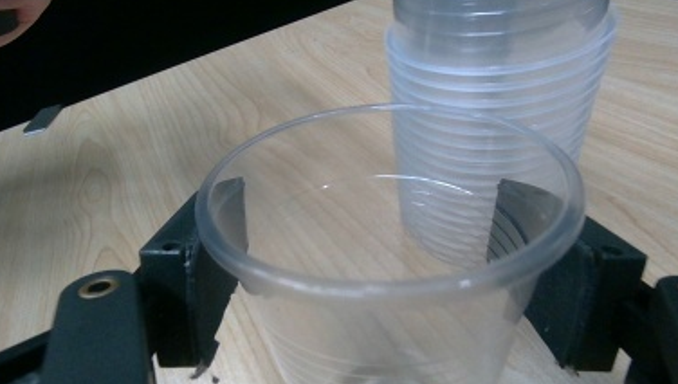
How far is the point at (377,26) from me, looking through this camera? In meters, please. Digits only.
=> 0.404
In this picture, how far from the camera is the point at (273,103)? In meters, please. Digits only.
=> 0.314
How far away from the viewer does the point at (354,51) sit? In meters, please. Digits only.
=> 0.366
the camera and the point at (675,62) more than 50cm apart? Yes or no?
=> No
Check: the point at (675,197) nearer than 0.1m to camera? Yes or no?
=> No
